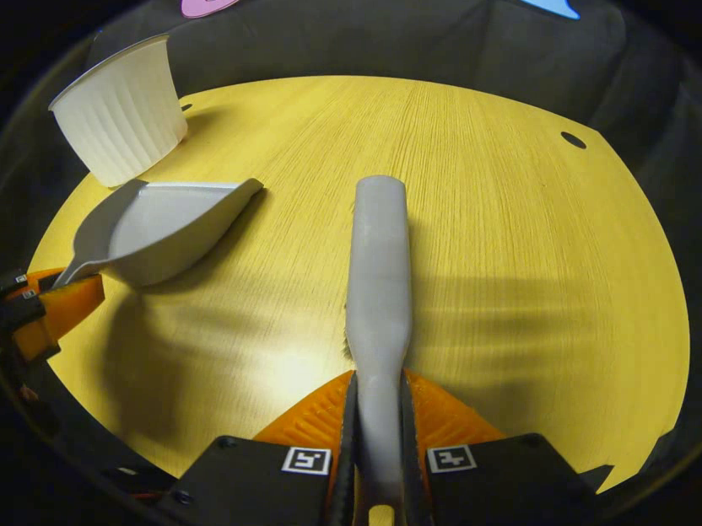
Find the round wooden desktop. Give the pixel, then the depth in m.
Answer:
(512,251), 0.184 m

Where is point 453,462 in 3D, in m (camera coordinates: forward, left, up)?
(0.054, -0.027, -0.062)

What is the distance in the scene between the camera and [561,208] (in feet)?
0.677

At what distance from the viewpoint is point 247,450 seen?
0.201ft

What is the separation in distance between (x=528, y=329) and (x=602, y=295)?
95 millimetres

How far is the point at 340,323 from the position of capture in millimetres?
165

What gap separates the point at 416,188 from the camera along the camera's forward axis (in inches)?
8.61

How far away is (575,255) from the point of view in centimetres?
18.0

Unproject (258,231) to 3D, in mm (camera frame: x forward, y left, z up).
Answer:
(206, 71, 29)

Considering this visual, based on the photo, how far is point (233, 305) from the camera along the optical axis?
0.176 meters

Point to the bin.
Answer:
[121, 116]

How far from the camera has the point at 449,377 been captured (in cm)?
14.3

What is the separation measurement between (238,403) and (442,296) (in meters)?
0.153

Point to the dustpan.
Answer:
[162,226]

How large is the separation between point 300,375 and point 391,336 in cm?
7.1

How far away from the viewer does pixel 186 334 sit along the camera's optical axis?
0.167 metres

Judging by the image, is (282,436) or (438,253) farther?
(438,253)

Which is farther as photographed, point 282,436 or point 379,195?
point 379,195

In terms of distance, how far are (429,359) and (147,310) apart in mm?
218

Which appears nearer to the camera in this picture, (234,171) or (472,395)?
(472,395)
